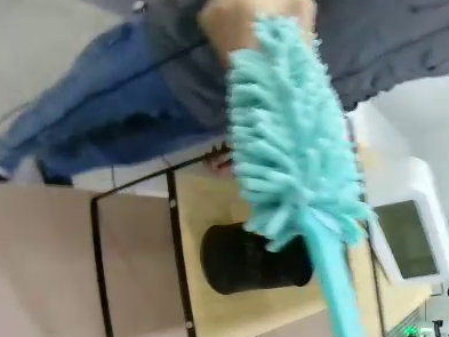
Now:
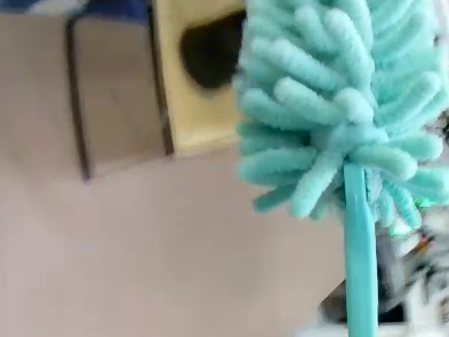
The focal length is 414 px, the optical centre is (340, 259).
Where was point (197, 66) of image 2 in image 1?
[215, 271]
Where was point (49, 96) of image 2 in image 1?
[76, 274]
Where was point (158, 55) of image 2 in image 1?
[183, 265]
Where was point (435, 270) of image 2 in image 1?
out of view
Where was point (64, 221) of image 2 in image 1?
out of view
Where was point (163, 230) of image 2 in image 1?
out of view
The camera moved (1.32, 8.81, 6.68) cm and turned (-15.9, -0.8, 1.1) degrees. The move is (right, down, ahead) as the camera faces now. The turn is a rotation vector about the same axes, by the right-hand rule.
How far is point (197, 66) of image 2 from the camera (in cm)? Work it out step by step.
Match in image 1: (215, 271)
Lens distortion: too large to triangulate
Depth by eye: about 36.0 cm
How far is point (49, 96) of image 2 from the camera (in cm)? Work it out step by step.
Match in image 1: (76, 274)
Lens distortion: too large to triangulate
Depth by eye: about 36.0 cm
